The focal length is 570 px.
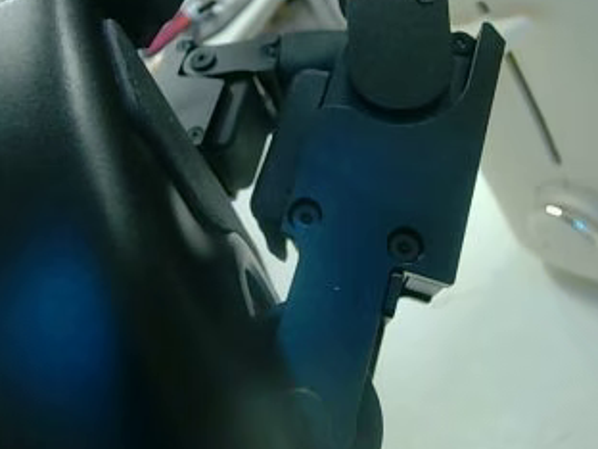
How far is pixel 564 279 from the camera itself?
25.3 cm

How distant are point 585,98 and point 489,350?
0.118m

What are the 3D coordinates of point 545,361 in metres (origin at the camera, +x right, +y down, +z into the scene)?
(0.093, 0.051, 0.229)

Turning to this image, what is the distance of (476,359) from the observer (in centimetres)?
24.8

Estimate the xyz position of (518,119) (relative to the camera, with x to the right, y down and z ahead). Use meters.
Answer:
(0.076, -0.036, 0.196)

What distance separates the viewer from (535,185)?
212mm

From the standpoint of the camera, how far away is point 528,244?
0.241 metres

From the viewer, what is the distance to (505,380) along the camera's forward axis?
0.767 ft

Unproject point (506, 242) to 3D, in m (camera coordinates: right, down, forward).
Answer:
(0.102, 0.008, 0.286)

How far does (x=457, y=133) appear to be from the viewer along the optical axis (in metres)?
0.060

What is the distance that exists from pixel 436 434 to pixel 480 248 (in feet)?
0.322

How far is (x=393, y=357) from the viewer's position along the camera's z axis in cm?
27.4

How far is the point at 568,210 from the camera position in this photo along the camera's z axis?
0.201 m

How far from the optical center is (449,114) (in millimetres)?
60
